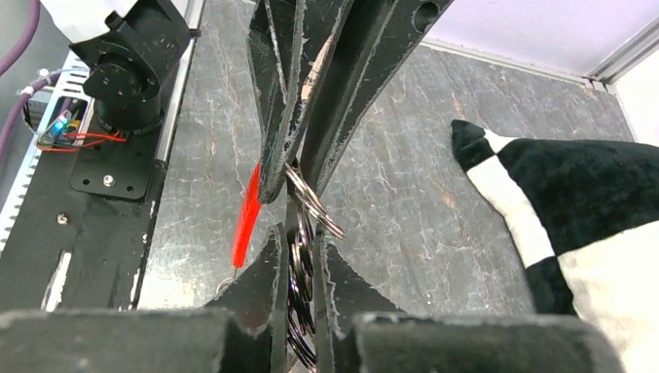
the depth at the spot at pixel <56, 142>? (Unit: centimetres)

Roughly 38.9 cm.

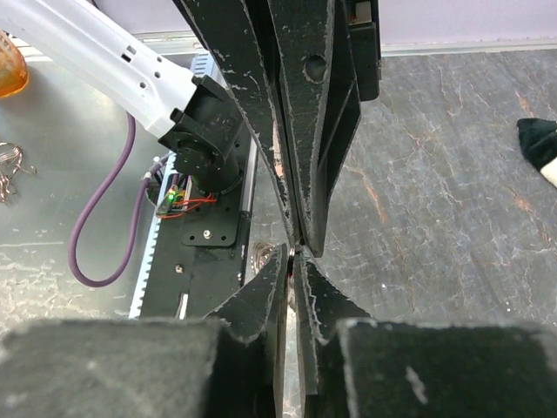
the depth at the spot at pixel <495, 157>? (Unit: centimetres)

Roughly 47.4 cm.

